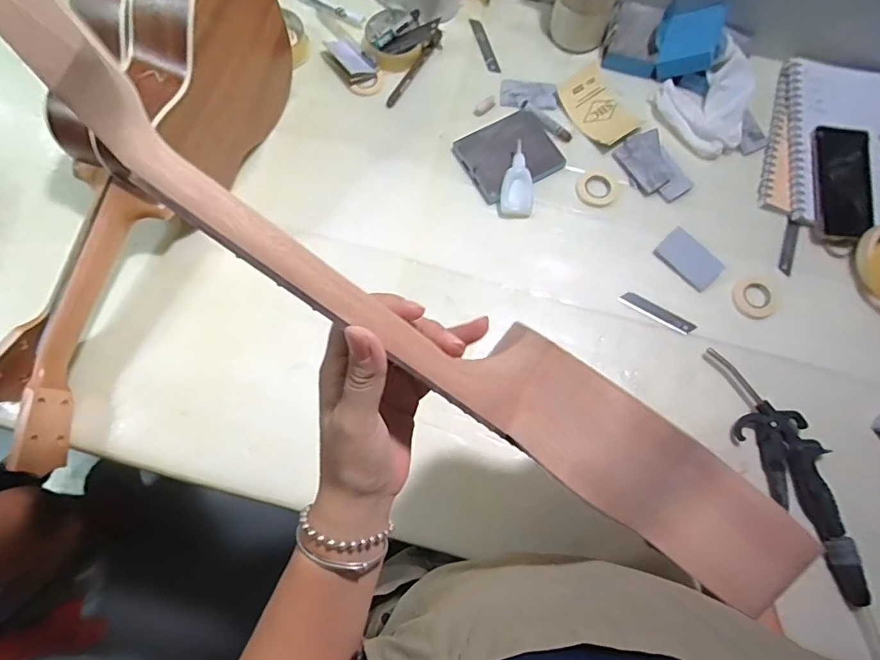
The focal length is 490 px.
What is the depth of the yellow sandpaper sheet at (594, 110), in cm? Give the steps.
Endpoints: (571, 76), (621, 139)
Actual size ≈ 11.2 cm
Size in the image = √((621 - 571)² + (139 - 76)²) = 80 px
Distance = focal length · actual size / size in the image = 490 · 11.2 / 80 = 68.6 cm
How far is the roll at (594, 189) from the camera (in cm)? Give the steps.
Endpoints: (575, 189), (618, 189)
Actual size ≈ 5.7 cm
Size in the image = 618 - 575 = 43 px
Distance = focal length · actual size / size in the image = 490 · 5.7 / 43 = 65.0 cm
